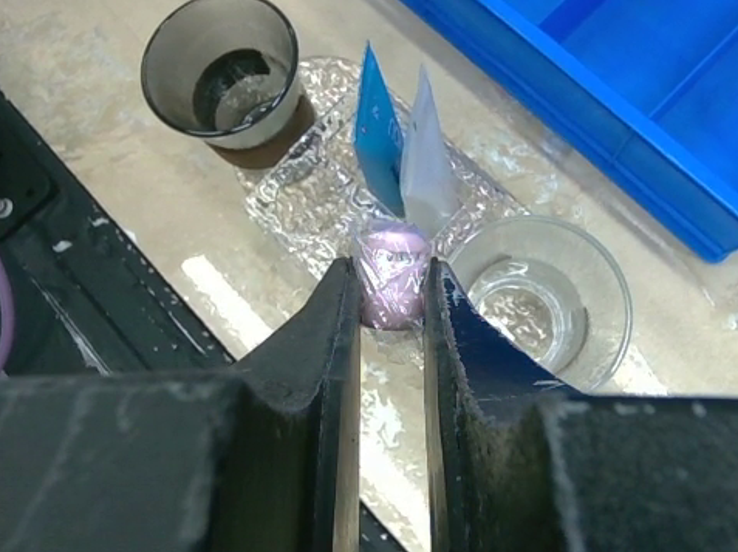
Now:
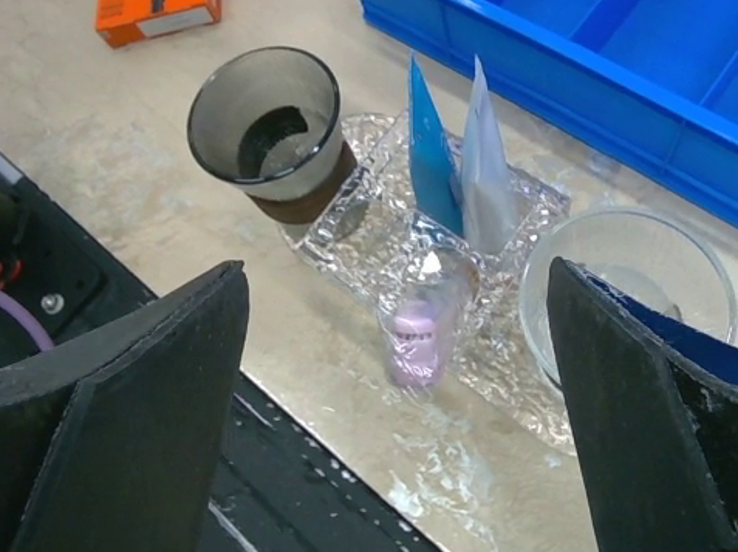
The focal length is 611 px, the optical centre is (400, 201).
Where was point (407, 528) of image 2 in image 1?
hidden
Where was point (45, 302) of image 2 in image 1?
out of view
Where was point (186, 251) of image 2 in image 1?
[139, 172]
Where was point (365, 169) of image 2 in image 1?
[316, 132]
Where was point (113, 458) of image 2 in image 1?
on the gripper
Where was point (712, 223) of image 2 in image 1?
[646, 221]
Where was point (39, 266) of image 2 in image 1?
out of view
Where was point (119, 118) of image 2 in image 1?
[82, 21]
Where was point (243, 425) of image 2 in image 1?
[178, 349]
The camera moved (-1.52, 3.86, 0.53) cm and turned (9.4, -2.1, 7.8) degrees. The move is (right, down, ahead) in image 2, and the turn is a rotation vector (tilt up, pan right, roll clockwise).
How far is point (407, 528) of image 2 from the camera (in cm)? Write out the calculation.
Same point in image 1: hidden, so can't triangulate
Depth by eye ≈ 32.1 cm
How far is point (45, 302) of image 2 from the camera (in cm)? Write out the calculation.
Same point in image 1: out of view, so can't triangulate
Depth by eye ≈ 40.6 cm
